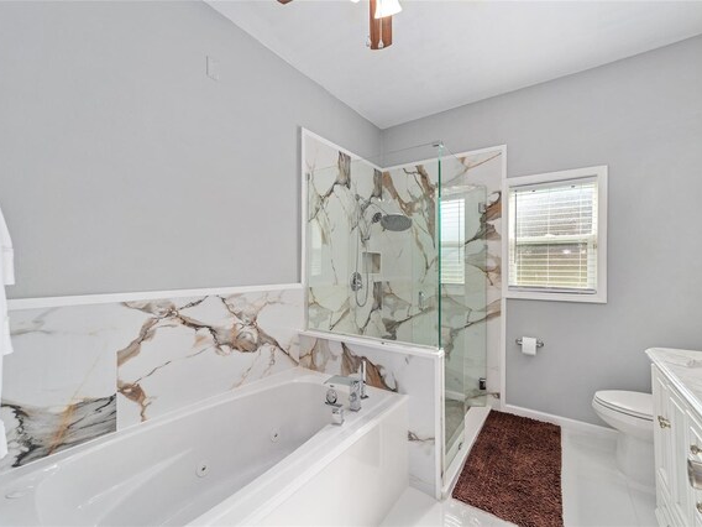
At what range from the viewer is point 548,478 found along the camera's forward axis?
1939 millimetres

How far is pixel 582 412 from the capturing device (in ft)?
7.99

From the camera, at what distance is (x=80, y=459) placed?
1.36 meters

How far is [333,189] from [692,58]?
2414 mm

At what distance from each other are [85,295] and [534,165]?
2.89 meters

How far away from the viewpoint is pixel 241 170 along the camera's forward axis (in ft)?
6.67

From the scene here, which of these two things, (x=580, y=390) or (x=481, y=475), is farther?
(x=580, y=390)

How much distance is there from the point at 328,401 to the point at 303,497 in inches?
20.9

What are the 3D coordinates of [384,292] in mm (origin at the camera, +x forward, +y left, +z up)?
(2518, -251, -212)

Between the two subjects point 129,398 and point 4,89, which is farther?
point 129,398

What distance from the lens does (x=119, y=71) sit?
154cm

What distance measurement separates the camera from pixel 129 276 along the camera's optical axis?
5.16 feet

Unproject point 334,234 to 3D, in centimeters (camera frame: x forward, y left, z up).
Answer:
(261, 12, 22)

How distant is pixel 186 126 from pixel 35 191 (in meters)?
0.71

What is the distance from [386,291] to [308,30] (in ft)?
5.74

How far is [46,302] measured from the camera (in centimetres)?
134

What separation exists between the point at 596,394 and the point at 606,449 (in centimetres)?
42

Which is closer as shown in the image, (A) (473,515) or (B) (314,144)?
(A) (473,515)

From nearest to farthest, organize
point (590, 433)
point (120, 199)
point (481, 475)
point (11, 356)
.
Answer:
1. point (11, 356)
2. point (120, 199)
3. point (481, 475)
4. point (590, 433)

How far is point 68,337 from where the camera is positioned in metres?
1.40

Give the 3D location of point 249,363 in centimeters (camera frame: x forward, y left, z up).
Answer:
(205, 60, -58)

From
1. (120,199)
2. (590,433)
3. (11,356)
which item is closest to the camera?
(11,356)

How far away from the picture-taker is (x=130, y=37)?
1574mm
